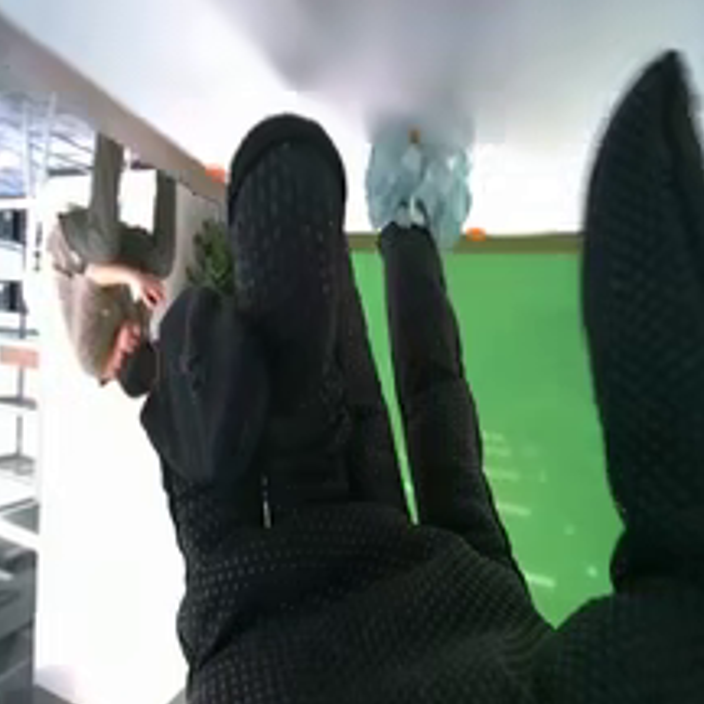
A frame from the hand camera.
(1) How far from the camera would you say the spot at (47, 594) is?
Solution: 280 cm
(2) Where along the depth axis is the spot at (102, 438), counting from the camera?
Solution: 268 cm
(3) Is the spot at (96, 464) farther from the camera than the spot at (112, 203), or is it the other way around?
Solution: the spot at (96, 464)
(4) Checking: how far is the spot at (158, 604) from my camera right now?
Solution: 265 cm
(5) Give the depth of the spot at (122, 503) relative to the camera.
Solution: 266 cm
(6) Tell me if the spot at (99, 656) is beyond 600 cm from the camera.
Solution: no
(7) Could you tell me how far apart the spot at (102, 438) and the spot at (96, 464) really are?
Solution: 12 cm
